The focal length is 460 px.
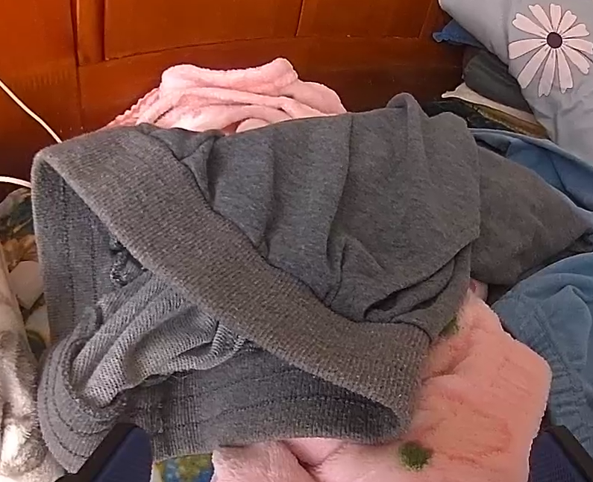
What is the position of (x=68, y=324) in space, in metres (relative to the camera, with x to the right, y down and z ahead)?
(-0.109, 0.037, 0.196)

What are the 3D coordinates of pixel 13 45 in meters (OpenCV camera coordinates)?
(-0.286, -0.203, 0.368)

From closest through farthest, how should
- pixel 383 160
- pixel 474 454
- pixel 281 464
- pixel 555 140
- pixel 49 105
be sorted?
pixel 474 454 → pixel 281 464 → pixel 383 160 → pixel 49 105 → pixel 555 140

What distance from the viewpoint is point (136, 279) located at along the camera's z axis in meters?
0.193

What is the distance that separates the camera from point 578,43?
536mm

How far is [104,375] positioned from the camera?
143 mm

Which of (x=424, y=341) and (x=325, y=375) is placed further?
(x=424, y=341)

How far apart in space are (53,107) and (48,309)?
0.320m

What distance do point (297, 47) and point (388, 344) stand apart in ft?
1.733

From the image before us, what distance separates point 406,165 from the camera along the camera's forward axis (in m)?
0.226

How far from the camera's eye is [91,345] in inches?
5.98

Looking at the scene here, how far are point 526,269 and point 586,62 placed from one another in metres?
0.482

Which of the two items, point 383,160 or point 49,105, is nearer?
point 383,160

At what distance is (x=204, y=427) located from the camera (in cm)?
17.9

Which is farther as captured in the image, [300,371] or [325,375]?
[300,371]

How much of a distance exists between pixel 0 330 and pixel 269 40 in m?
0.506

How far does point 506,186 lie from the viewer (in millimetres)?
276

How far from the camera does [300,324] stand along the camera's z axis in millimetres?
158

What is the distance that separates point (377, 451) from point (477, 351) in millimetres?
62

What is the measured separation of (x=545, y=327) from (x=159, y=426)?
0.198m

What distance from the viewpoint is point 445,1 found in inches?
24.23

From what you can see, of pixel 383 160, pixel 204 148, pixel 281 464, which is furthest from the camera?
pixel 383 160

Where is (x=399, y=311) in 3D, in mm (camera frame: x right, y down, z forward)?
(40, 27, 172)
